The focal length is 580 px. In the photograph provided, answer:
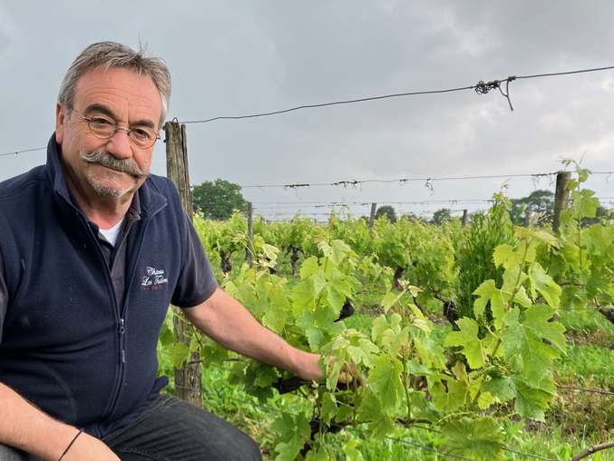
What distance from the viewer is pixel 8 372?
1.89 m

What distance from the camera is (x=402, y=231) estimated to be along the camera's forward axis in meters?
9.98

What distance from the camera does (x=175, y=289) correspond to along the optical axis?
95.7 inches

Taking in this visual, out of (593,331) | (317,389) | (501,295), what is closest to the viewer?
(501,295)

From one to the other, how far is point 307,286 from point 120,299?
72 cm

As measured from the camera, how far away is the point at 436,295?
7.60 m

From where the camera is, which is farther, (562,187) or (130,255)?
(562,187)

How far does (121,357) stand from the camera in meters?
2.02

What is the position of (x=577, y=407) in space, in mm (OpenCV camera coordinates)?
(2175, 1429, 4711)

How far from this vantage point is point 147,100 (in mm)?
2062

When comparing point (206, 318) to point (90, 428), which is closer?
point (90, 428)

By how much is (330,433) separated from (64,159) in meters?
1.46

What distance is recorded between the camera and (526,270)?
236 cm

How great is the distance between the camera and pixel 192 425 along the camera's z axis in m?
2.18

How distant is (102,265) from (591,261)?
158 inches

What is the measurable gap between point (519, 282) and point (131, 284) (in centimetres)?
135

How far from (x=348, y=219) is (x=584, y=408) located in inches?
318

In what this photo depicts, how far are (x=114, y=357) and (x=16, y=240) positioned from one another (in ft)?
1.69

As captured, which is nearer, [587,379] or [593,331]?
[587,379]

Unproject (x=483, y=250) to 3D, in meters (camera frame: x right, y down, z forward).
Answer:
(1.79, 0.21, 5.89)

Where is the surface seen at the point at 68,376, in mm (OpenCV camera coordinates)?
(-801, 489, 1924)

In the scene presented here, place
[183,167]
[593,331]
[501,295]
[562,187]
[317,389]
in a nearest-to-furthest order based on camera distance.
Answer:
[501,295], [317,389], [183,167], [562,187], [593,331]

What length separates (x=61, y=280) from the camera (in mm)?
1899
